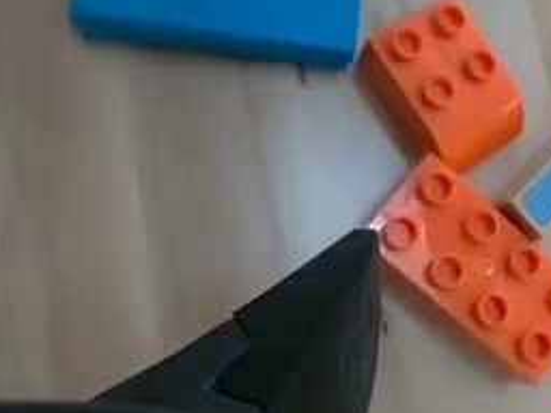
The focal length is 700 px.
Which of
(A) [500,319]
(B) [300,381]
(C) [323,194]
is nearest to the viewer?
(B) [300,381]

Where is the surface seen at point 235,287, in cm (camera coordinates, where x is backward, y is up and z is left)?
(-19.8, -2.1, 0.9)

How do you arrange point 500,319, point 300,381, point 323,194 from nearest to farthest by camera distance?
1. point 300,381
2. point 500,319
3. point 323,194

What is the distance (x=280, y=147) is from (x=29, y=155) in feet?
0.209

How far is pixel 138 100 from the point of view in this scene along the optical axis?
204 mm

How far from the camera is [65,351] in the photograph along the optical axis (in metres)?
0.192

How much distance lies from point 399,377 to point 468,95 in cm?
8.1

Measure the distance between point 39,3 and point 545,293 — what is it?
6.27 inches

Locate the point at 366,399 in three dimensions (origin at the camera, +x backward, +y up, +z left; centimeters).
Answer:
(-10.5, -2.8, -1.4)

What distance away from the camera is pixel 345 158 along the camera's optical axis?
0.677 ft

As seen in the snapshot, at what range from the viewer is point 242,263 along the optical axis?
0.652 ft

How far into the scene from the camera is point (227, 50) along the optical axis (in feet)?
0.659

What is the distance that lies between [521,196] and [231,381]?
13.8cm

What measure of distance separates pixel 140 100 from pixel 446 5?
0.089m

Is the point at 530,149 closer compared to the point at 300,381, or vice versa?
the point at 300,381

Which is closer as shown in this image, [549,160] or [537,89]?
[549,160]

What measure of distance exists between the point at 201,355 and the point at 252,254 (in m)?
0.128

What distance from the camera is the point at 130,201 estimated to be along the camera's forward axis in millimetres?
199

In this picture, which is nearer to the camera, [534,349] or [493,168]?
[534,349]

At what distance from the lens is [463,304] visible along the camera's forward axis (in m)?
0.183

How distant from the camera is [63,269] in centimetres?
19.5

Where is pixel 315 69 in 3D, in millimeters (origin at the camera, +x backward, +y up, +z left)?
(-210, 41, -12)

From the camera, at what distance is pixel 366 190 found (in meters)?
0.205
